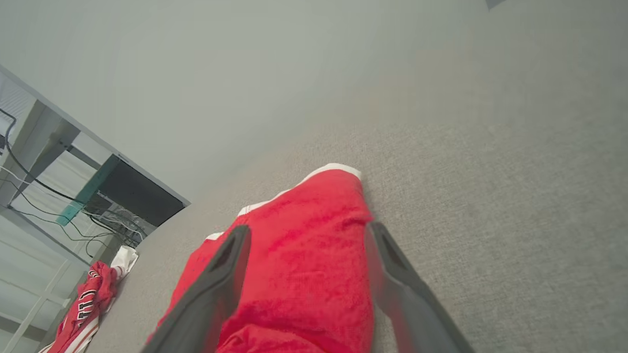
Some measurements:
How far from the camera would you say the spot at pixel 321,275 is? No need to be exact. 16 cm
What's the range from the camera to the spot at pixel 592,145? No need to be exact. 15 cm
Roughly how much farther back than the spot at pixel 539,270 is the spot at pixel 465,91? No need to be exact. 12 cm
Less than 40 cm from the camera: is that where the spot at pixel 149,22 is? no
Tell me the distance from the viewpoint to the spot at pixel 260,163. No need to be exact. 44 cm
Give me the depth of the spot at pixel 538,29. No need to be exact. 24 cm
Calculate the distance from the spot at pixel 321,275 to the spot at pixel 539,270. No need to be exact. 10 cm
